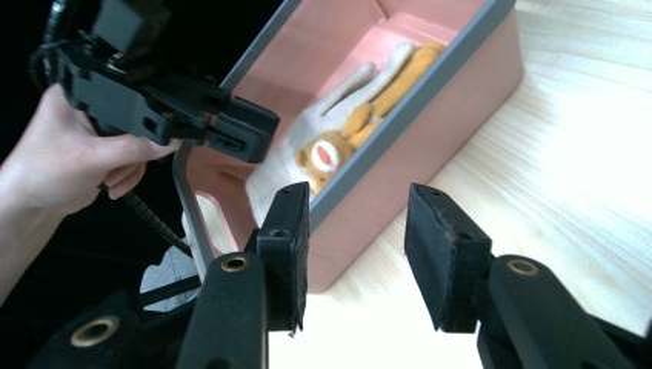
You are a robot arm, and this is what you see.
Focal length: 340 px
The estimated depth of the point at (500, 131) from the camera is 23 cm.
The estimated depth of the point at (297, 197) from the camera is 9 cm.
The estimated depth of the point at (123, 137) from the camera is 23 cm.
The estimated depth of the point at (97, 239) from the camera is 120 cm.
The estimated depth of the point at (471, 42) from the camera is 17 cm.
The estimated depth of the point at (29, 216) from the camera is 24 cm.
